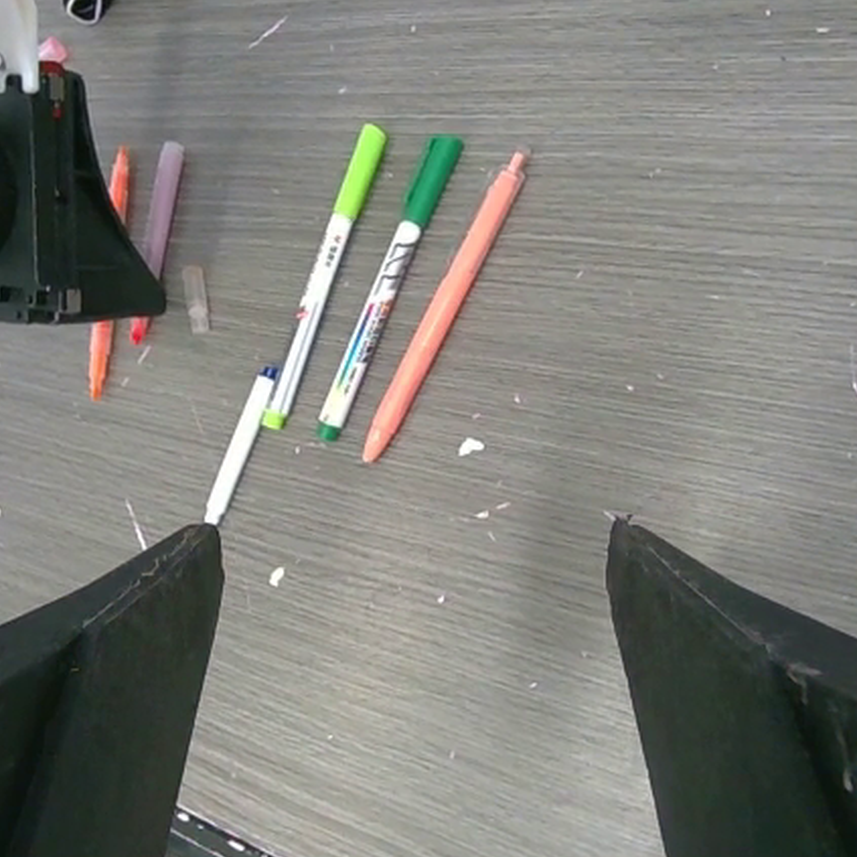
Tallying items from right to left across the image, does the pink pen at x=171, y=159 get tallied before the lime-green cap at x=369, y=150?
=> no
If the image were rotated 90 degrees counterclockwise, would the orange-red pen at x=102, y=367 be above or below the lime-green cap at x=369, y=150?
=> below
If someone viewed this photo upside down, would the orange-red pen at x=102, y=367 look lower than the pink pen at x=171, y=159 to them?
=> no
